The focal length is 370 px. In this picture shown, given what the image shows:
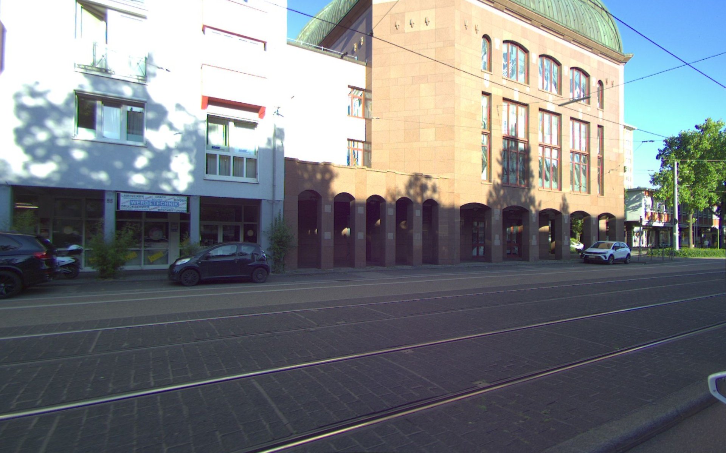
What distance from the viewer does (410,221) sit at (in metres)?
20.3

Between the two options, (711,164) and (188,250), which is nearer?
(188,250)

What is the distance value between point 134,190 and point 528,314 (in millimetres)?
13711

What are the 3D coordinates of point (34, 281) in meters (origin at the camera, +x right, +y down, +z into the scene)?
(-9.14, 1.39, 10.28)

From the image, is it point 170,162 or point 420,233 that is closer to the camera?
point 170,162

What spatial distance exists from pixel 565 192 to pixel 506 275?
14595 millimetres

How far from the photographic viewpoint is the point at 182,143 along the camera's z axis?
14580mm

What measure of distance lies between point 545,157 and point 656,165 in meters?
32.2

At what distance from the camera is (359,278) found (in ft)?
53.1

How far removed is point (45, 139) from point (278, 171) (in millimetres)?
7958

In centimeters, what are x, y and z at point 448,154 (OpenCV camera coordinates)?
(480, -420, 2159)

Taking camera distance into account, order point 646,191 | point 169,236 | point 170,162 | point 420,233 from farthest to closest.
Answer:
1. point 646,191
2. point 420,233
3. point 169,236
4. point 170,162

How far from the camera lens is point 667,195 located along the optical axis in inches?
1818

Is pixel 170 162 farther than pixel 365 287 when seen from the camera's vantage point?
Yes

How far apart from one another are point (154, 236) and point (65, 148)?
5.02 m

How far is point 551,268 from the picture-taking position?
69.2 ft

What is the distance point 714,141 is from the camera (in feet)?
143

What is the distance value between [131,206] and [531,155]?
77.8 ft

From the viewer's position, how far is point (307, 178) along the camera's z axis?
1715cm

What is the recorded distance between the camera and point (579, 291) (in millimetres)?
10673

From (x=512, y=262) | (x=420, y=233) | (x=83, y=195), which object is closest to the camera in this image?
(x=83, y=195)

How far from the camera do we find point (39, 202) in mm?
14630

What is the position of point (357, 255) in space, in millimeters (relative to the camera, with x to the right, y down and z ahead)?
(-389, 1227, 18485)
